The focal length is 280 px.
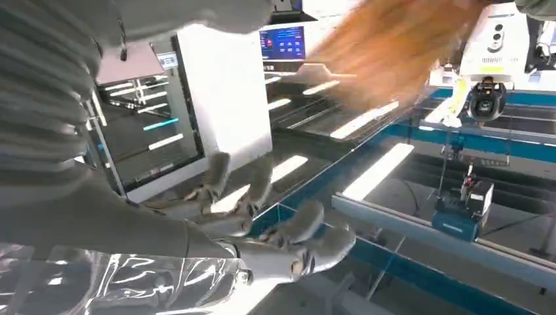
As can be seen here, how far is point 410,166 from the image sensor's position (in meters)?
3.035

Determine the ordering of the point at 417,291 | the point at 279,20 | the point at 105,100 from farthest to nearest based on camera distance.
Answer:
the point at 105,100, the point at 417,291, the point at 279,20

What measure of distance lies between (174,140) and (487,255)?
3.234m

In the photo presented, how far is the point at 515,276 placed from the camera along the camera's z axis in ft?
5.757

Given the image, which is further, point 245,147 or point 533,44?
point 245,147

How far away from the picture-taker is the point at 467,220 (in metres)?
1.807

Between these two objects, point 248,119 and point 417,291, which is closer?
point 417,291

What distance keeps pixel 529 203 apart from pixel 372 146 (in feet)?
5.155

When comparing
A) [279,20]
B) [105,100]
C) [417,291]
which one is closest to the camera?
[279,20]

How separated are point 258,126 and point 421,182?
6.548ft

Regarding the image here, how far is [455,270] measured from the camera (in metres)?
1.830

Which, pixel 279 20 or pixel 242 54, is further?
pixel 242 54

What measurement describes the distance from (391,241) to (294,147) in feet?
6.210

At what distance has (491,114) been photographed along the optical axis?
61.35 inches

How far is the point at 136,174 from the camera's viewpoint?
10.203ft

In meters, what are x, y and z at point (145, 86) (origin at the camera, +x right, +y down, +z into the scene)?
(-1.524, -0.834, 3.207)

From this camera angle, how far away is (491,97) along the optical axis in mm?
1513

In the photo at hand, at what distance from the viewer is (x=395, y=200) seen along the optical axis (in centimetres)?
262.9

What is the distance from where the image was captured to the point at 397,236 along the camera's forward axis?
2.203m

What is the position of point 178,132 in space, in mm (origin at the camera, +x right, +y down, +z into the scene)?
(-1257, -340, 3518)

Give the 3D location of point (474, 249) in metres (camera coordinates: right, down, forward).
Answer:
(1.301, 0.601, 1.868)

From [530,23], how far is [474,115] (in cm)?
49.3

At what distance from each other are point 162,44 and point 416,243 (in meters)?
3.244
